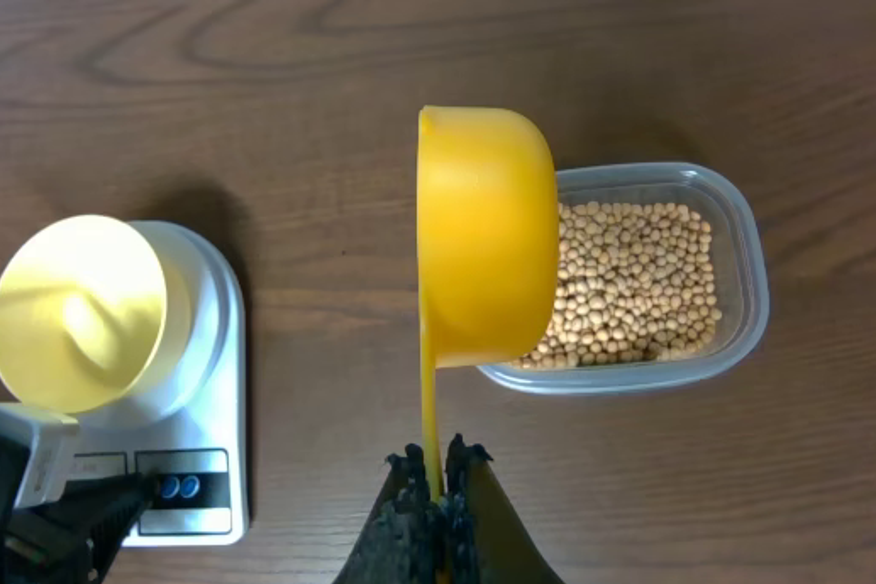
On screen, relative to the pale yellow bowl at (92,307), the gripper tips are lower.
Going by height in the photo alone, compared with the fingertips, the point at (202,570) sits lower.
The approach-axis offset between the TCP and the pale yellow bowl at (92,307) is 25.8 centimeters.
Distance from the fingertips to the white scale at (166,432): 32.1 centimeters.
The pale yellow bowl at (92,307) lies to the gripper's left.
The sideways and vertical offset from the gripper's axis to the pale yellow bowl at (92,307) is 22.4 centimeters left and 8.4 centimeters down.
